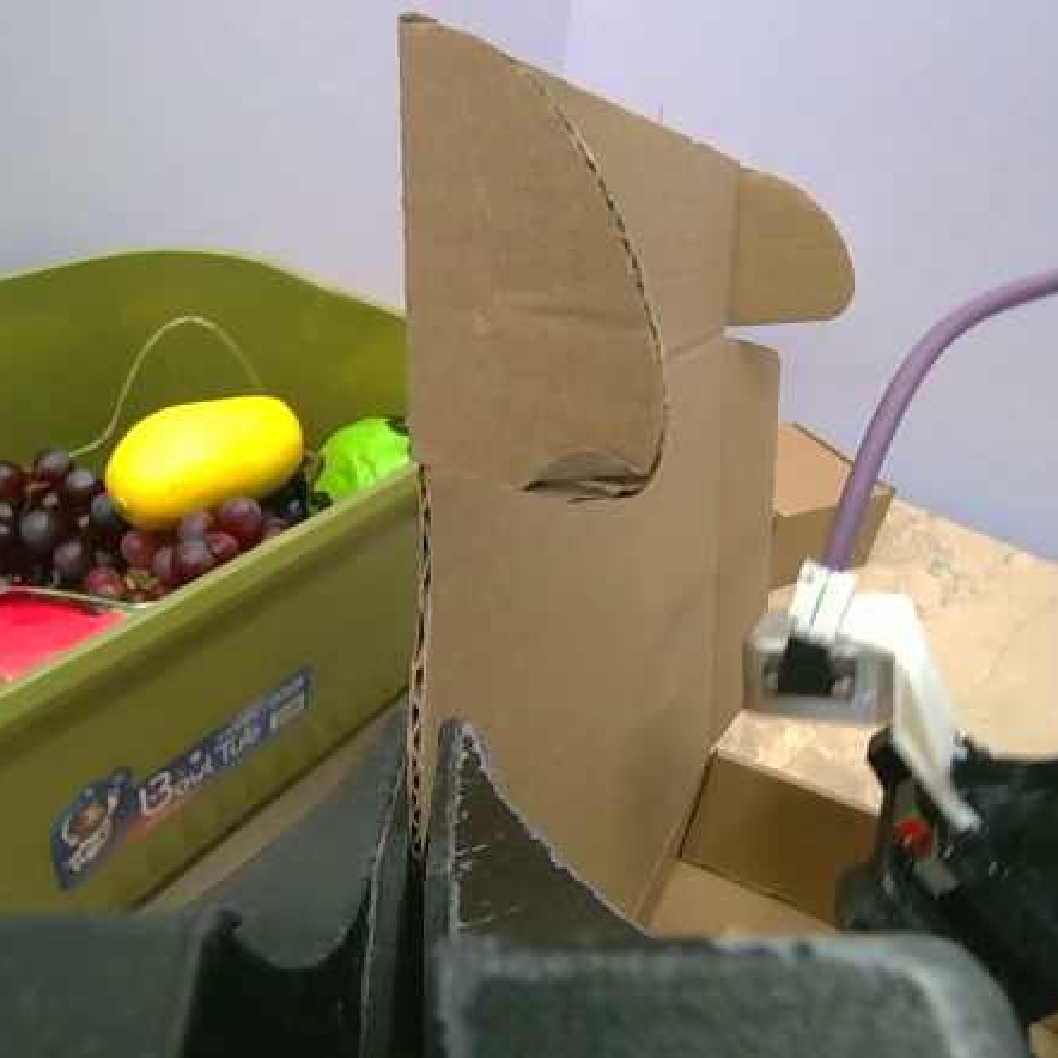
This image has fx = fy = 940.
[request] how big is the yellow mango-shaped fruit lengthwise
In cm, please.
[reply] About 10.6 centimeters.
[request] Of the box at x=810, y=465 and the olive plastic tub, which one is farther from the camera?
[reply] The box.
